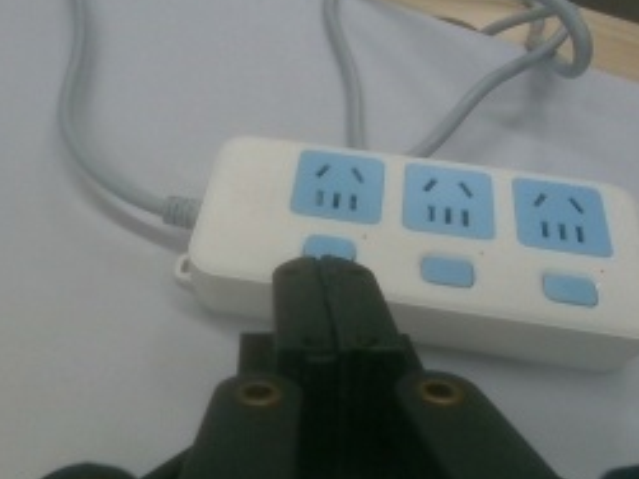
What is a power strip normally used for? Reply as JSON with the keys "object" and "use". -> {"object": "power strip", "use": "supplying electricity to several devices from one wall outlet"}
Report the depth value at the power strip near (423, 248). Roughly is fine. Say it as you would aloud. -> two hundred three millimetres
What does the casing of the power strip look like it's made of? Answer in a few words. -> Hard plastic
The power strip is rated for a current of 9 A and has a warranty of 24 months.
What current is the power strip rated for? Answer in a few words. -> 9 A
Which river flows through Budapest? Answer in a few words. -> The Danube
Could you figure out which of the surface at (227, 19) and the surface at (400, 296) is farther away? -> the surface at (227, 19)
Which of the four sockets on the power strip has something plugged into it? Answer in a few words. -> None; there are only three sockets, all empty
